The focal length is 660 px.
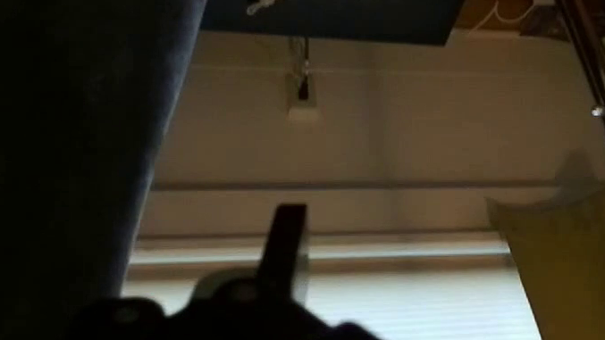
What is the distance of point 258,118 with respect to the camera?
154.6 cm

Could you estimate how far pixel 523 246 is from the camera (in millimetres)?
1316

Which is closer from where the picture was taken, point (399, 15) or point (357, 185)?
point (399, 15)

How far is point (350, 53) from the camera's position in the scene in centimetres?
170.5

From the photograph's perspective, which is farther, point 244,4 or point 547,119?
point 547,119

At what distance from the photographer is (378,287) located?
128.3 cm

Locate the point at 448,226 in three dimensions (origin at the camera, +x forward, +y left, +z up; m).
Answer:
(1.393, -0.314, -0.121)

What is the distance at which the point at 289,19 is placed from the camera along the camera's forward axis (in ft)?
4.021

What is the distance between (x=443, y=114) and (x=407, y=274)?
0.484 meters

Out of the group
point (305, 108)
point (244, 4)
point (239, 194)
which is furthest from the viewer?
point (305, 108)

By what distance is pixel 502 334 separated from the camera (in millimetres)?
1246

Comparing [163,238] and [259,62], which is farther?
[259,62]

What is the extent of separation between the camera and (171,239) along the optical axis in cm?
131.8

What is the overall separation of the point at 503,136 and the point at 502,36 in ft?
1.253

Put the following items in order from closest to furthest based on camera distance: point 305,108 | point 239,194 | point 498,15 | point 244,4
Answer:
point 244,4 → point 239,194 → point 305,108 → point 498,15

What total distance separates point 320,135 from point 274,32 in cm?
34.6

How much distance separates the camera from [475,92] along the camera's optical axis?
5.474ft

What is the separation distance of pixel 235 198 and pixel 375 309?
1.229 ft

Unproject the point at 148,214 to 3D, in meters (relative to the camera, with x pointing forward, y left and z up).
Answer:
(1.362, 0.308, -0.090)

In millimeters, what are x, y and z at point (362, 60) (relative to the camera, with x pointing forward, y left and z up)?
(1696, -157, 287)

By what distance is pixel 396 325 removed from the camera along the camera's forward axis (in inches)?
48.88

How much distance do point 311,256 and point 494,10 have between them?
0.922 metres

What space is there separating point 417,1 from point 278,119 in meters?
0.477
